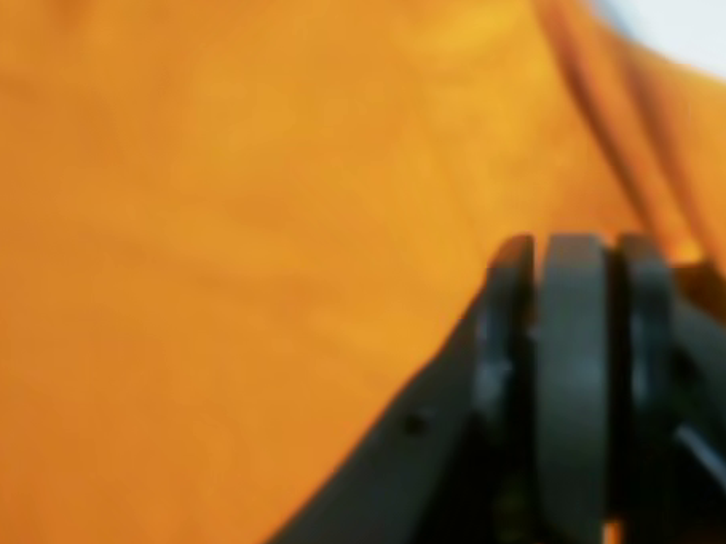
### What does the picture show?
A blurry close-up of orange fabric-like material, with a dark gripper at the lower right and a pale patch in the top right corner.

### Between the surface at (580, 460) and the surface at (86, 455), how much farther out is the latter? Tell me briefly.
It's 12.4 centimeters farther away.

### Which is closer to the camera if you compare the surface at (16, 514) and the surface at (353, 139)? Tell me briefly.
The surface at (353, 139), by the look of it.

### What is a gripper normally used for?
Grasping and moving objects

### Tell me if the surface at (715, 211) is farther away than the fabric near (47, 155). Answer yes or no.
No.

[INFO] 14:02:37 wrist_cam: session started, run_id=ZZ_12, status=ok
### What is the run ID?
ZZ_12

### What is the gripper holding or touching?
Possibly the orange material; contact isn't clear

